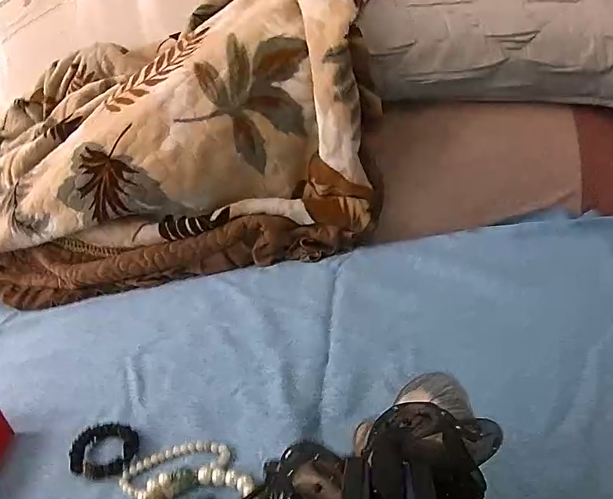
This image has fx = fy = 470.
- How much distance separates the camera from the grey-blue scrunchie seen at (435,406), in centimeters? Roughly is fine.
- The camera is 13 cm from the grey-blue scrunchie seen at (435,406).
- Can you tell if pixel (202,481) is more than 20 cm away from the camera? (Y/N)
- Y
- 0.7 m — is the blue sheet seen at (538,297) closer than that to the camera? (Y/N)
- Y
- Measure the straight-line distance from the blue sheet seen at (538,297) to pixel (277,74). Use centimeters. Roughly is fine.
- Somewhere around 34 cm.
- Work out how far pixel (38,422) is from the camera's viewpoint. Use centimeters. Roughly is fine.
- The camera is 34 cm from pixel (38,422).
